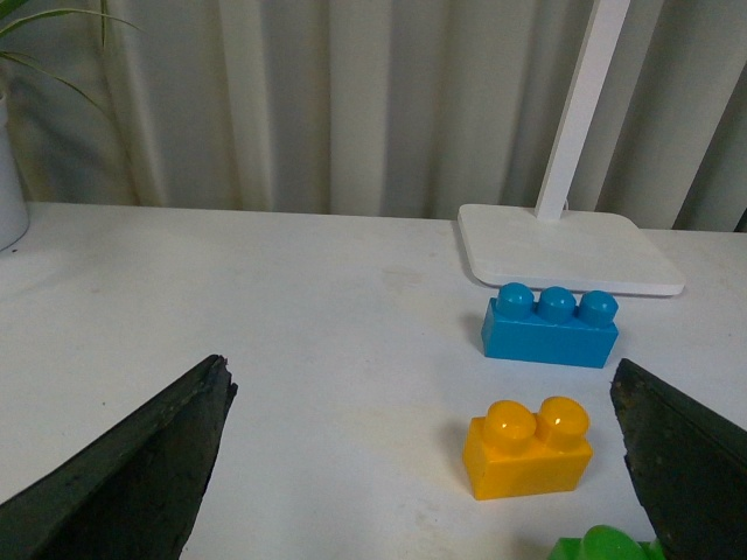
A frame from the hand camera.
the yellow block @ 528,446 horizontal side vs hand	right
the yellow block @ 528,446 z-depth	25.2 cm
Up/down (gripper camera) from the tool axis to the yellow block @ 528,446	down
